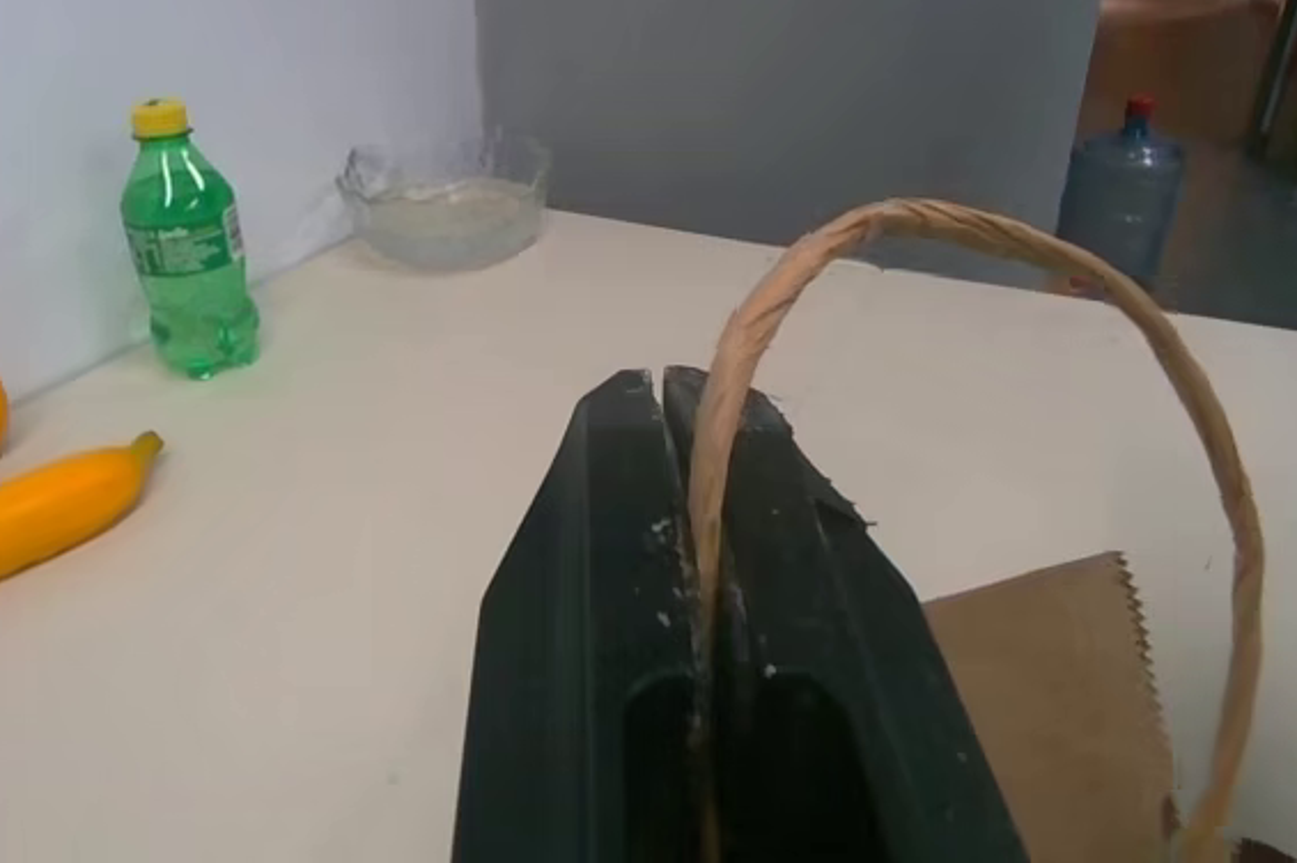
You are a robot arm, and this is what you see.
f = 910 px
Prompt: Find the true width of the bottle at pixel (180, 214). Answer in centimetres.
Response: 6 centimetres.

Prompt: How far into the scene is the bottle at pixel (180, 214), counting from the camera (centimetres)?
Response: 50 centimetres.

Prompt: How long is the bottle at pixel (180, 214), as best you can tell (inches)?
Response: 6 inches.

